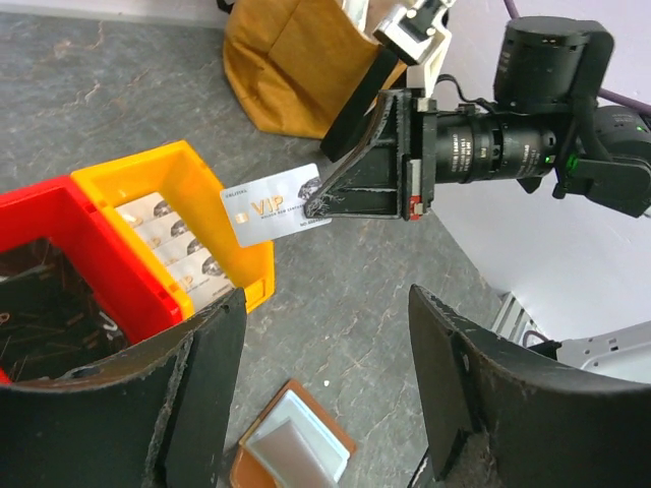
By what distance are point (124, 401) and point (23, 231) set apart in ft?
1.09

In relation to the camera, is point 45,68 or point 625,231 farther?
point 625,231

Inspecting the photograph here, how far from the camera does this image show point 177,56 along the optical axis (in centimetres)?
57.8

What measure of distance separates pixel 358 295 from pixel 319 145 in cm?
24.1

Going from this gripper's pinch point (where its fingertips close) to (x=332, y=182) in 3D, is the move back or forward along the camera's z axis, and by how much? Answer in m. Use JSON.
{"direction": "forward", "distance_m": 0.176}

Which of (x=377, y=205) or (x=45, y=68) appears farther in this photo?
(x=45, y=68)

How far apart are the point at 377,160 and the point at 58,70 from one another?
0.39 metres

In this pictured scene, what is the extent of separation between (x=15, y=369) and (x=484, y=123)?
39.5 cm

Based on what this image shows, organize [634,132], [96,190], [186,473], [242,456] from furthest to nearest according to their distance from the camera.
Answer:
[242,456]
[96,190]
[634,132]
[186,473]

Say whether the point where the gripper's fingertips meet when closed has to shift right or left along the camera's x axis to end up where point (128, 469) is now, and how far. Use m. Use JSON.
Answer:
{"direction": "left", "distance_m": 0.032}

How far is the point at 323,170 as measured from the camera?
2.141 feet

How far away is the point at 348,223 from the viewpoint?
0.62 meters

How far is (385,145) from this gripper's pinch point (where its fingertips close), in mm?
193

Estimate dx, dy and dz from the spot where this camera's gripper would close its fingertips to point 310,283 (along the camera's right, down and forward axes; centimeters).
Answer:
(-2.5, 2.9, 36.8)

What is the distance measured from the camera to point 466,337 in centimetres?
9.4

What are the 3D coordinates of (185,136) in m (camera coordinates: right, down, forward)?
(-0.189, -0.140, 0.513)

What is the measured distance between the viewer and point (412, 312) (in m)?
0.14

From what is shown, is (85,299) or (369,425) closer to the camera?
(85,299)

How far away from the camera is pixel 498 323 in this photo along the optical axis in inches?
29.45

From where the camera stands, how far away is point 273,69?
1.900 ft

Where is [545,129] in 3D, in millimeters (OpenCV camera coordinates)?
(167, -90, 308)

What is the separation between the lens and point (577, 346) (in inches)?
19.08

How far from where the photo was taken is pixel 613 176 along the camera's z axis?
0.928 ft

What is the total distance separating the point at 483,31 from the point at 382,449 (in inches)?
26.51

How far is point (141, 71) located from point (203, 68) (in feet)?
0.34

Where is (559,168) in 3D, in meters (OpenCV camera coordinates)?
(0.178, -0.060, 0.308)

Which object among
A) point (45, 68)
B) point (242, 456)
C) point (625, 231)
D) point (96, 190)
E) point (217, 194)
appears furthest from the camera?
point (625, 231)
